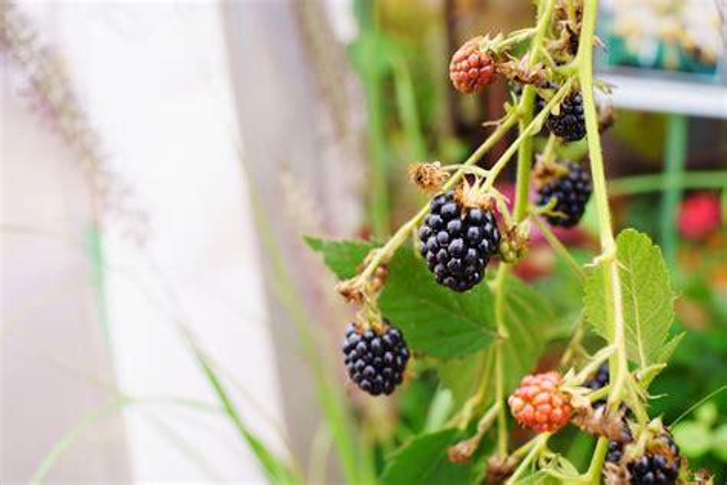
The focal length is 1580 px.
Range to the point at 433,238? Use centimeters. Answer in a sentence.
The point at 433,238 sits 36.8 centimetres from the camera.

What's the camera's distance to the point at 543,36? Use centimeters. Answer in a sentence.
The camera is separated from the point at 543,36 by 37.0 centimetres.

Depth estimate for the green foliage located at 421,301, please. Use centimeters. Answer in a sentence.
The distance from the camera to the green foliage located at 421,301 is 44.3 centimetres.

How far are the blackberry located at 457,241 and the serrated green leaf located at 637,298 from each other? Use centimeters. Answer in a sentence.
The real-world distance between the blackberry located at 457,241 and the serrated green leaf located at 637,298 is approximately 4.5 centimetres.

